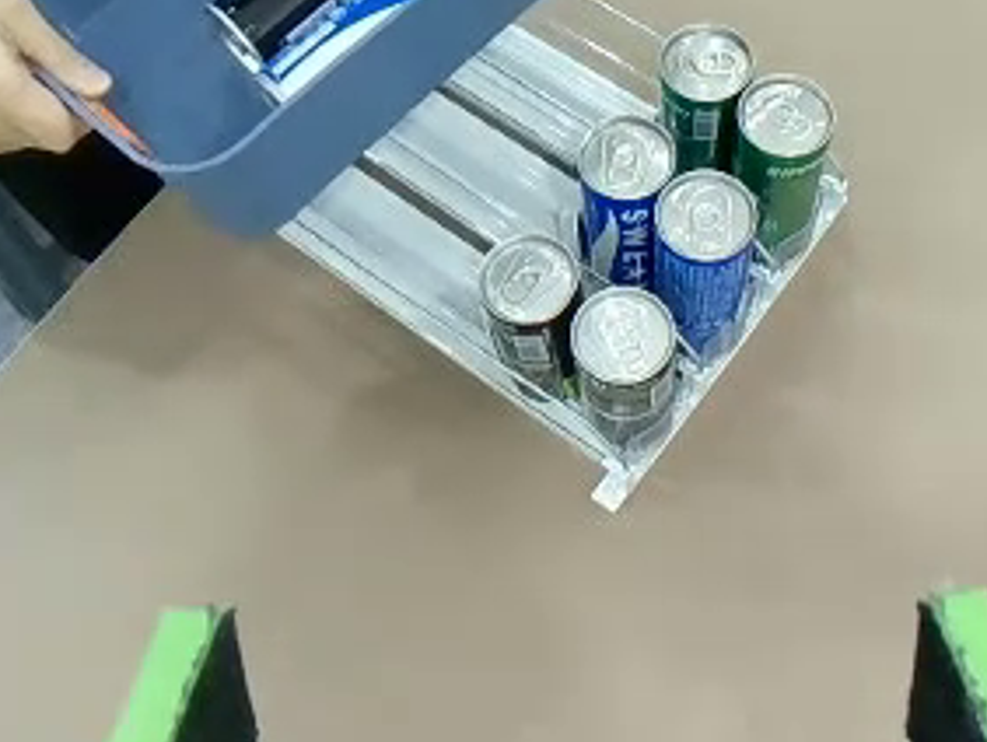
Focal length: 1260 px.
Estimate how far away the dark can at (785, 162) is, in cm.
65.9
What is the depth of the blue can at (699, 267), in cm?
65.7
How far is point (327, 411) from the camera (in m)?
0.739
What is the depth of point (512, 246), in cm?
64.6
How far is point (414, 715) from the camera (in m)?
0.655
